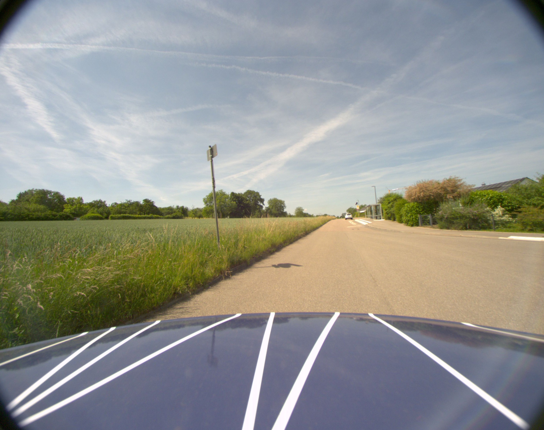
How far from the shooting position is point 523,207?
50.1ft

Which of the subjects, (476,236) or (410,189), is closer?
(476,236)

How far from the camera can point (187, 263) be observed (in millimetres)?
4401

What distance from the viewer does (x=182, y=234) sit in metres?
7.27

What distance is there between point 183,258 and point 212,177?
7.39 ft

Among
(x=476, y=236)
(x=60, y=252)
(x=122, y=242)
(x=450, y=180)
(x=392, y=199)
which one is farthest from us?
(x=392, y=199)

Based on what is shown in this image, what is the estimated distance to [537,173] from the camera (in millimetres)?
14191

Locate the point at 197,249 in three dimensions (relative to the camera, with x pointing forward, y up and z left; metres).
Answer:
(5.13, -0.88, 2.04)

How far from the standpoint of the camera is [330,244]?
11084 millimetres

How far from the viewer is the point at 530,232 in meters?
12.0

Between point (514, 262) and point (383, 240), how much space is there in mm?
6231

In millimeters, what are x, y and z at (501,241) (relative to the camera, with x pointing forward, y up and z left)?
(10891, -1389, -13052)

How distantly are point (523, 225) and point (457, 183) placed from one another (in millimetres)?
5379

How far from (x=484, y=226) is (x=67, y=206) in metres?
121

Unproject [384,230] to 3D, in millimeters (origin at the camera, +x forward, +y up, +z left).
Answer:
(18361, -1274, -10749)

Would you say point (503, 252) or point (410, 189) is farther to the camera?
point (410, 189)

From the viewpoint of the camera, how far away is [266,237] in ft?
28.5

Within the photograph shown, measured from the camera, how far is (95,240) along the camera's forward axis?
228 inches

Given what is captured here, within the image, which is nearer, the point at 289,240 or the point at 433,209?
the point at 289,240

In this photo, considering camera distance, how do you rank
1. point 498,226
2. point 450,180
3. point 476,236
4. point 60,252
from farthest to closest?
1. point 450,180
2. point 498,226
3. point 476,236
4. point 60,252

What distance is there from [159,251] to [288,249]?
6.16 m

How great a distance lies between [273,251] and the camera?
8.25 metres

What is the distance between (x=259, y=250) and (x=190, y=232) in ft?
10.2
